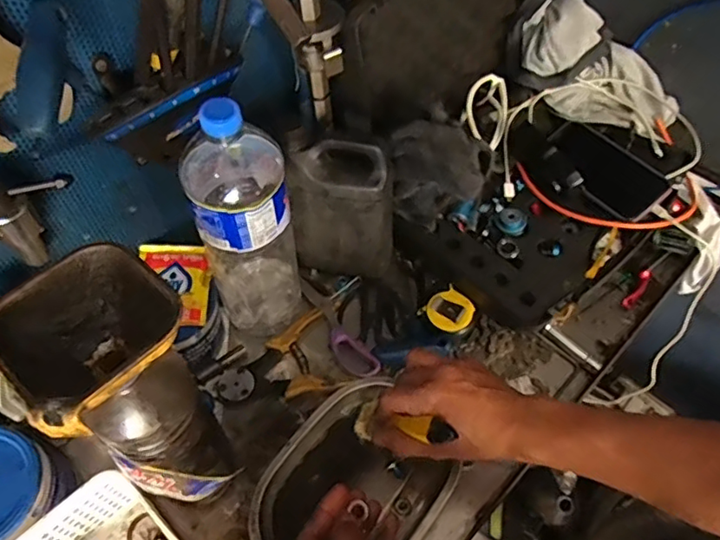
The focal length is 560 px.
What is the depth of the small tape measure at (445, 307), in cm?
65.9
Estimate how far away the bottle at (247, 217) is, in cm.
55.3
